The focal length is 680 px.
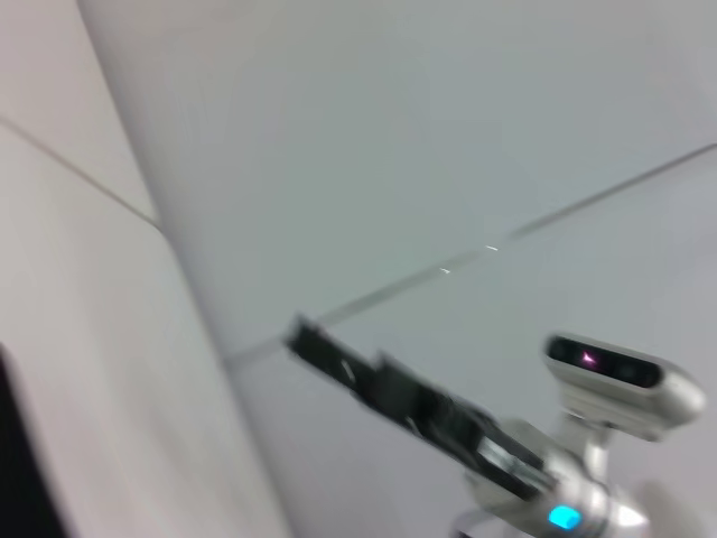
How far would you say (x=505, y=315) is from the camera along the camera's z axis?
0.73 m

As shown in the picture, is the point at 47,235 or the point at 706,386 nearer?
the point at 47,235

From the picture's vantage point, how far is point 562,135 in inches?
29.31

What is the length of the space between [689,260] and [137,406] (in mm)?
565

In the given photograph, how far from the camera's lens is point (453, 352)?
72.8 cm

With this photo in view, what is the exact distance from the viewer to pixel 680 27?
750 mm

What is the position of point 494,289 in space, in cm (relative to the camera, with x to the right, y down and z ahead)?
(15.3, 1.8, 73.1)

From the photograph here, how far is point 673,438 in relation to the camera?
0.69m

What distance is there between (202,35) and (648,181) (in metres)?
0.52

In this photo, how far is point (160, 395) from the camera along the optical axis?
1.753 feet

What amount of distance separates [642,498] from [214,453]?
1.378ft

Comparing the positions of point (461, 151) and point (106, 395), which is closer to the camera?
point (106, 395)

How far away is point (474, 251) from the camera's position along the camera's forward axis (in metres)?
0.74

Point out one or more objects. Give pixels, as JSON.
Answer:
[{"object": "shirt", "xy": [14, 460]}]

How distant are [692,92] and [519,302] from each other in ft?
0.96

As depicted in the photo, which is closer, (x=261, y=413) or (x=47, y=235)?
(x=47, y=235)

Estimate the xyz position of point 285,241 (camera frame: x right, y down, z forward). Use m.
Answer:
(-0.074, -0.035, 0.760)

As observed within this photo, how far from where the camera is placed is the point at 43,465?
33.7 cm
